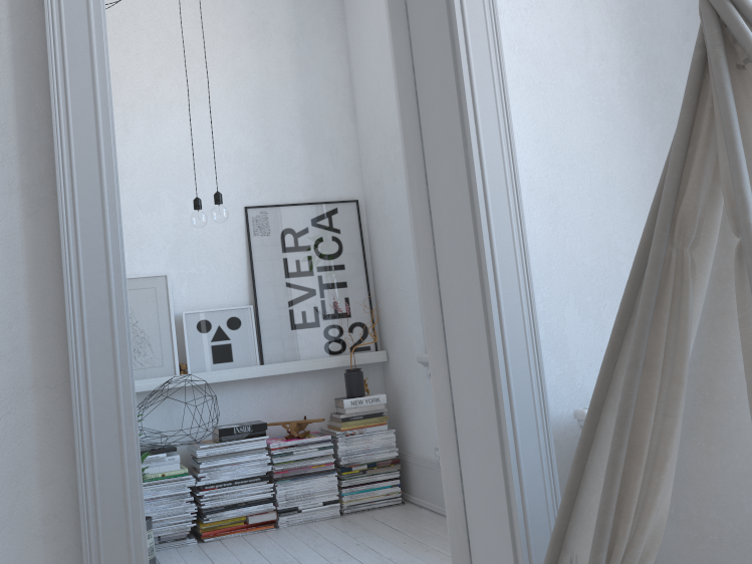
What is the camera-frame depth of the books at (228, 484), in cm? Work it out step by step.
Edge pixels: (195, 486), (270, 476)
Actual size across the line of sight ≈ 36.4 cm
Size in the image = √((270 - 195)² + (486 - 476)²) = 76 px
Focal length ≈ 890 px
Depth = focal length × actual size / size in the image = 890 × 36.4 / 76 = 426.3 cm
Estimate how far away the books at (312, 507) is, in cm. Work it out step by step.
Edge pixels: (277, 510), (339, 504)
Actual size across the line of sight ≈ 30.8 cm
Size in the image = √((339 - 277)² + (510 - 504)²) = 62 px
Depth = focal length × actual size / size in the image = 890 × 30.8 / 62 = 442.1 cm
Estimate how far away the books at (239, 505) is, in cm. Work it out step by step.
Edge pixels: (196, 506), (274, 503)
Actual size across the line of sight ≈ 37.2 cm
Size in the image = √((274 - 196)² + (506 - 503)²) = 78 px
Depth = focal length × actual size / size in the image = 890 × 37.2 / 78 = 424.5 cm
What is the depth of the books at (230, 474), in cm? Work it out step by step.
Edge pixels: (195, 478), (270, 467)
Actual size across the line of sight ≈ 36.7 cm
Size in the image = √((270 - 195)² + (478 - 467)²) = 76 px
Depth = focal length × actual size / size in the image = 890 × 36.7 / 76 = 429.8 cm
